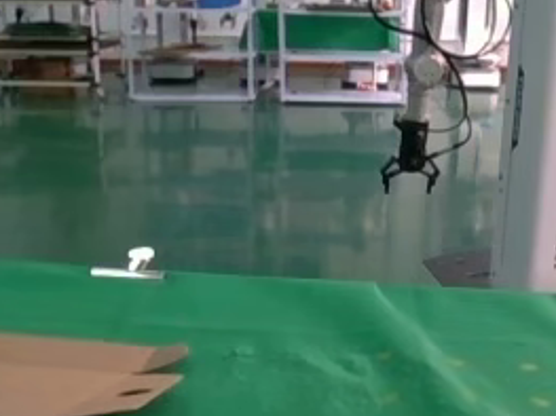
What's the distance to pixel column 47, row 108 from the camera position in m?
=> about 5.4 meters
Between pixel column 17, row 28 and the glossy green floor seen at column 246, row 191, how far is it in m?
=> about 2.7 meters
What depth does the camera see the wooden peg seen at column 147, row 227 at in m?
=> no wooden peg in view
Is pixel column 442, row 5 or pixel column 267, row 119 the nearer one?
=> pixel column 442, row 5
